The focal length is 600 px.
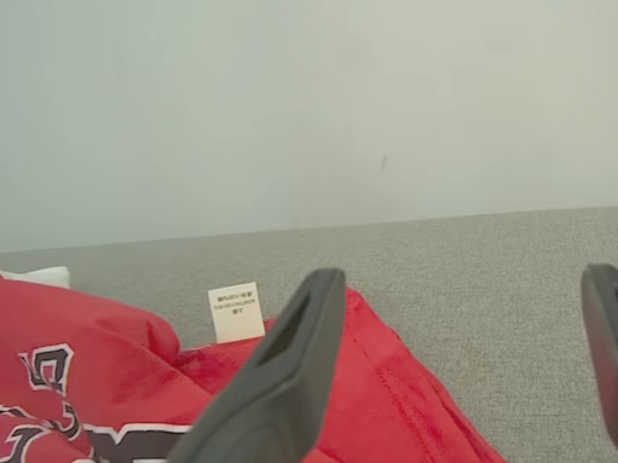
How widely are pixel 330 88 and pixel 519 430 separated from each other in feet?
1.58

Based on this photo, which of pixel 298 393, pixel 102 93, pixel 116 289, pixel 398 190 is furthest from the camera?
pixel 102 93

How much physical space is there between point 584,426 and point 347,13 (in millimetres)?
497

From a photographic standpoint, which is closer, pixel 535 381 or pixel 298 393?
pixel 298 393

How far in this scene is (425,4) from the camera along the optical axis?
589 mm

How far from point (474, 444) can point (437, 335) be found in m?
0.09

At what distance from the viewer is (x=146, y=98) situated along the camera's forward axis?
729 mm

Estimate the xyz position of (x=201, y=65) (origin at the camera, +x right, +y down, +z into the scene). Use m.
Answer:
(-0.107, -0.174, 0.693)

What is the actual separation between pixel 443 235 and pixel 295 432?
37.0 cm

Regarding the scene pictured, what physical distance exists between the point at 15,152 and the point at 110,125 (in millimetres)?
134

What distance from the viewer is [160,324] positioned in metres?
0.33

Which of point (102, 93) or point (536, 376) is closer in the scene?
point (536, 376)

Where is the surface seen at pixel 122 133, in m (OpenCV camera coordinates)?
(-0.199, -0.108, 0.756)

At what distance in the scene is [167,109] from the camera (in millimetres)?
725

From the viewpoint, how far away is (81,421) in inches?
11.17

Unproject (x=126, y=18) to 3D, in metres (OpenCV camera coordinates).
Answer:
(-0.180, -0.219, 0.702)

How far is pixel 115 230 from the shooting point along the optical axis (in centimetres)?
80.8

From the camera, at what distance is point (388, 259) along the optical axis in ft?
1.38

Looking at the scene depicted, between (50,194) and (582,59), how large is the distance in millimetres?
637

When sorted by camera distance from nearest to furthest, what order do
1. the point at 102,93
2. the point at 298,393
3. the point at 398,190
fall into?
the point at 298,393 → the point at 398,190 → the point at 102,93

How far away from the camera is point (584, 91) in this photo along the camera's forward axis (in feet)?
1.84

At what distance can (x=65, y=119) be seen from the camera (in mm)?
773

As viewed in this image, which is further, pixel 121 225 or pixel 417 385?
pixel 121 225
